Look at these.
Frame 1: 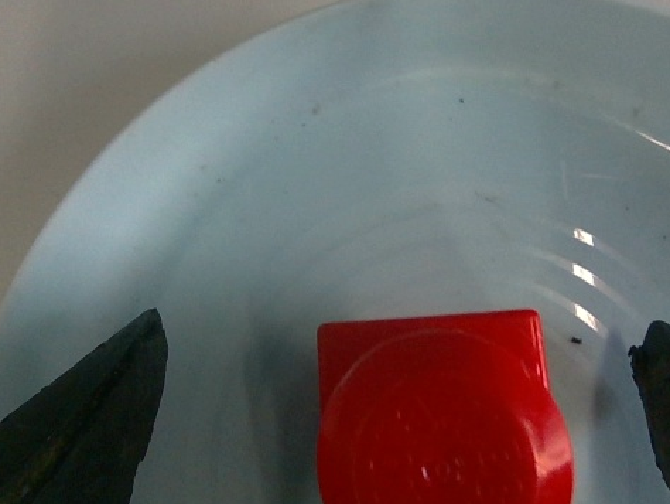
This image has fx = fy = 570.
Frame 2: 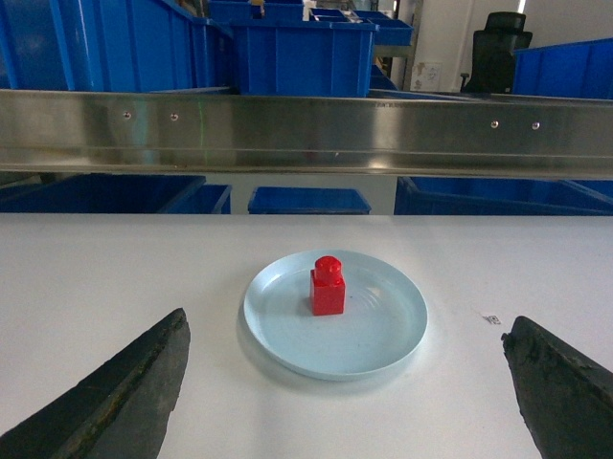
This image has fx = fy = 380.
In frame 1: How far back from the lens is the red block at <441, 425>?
About 6.8 cm.
